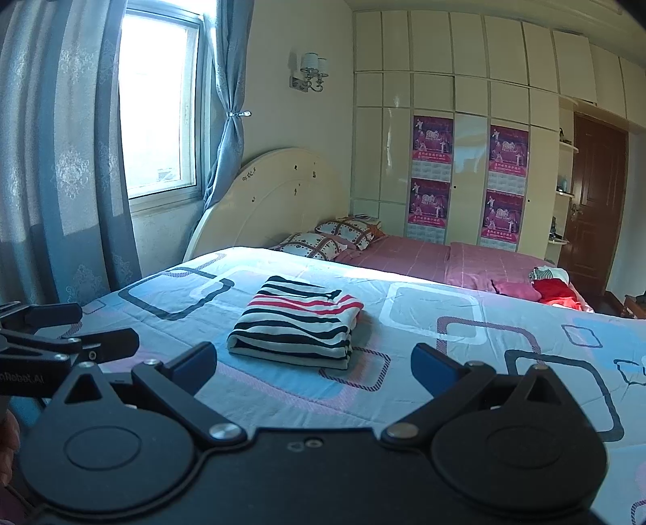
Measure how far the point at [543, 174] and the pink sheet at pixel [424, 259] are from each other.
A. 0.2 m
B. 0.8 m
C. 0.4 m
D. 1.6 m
D.
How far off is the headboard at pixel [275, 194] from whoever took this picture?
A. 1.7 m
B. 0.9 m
A.
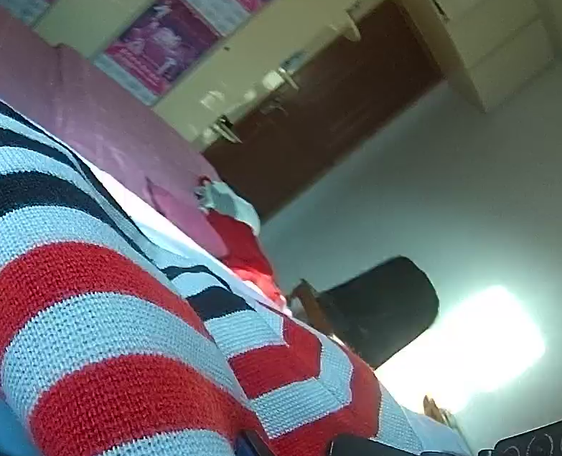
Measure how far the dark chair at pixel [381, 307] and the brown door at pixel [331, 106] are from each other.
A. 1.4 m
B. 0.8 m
A.
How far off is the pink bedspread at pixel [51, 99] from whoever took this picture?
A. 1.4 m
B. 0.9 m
A.
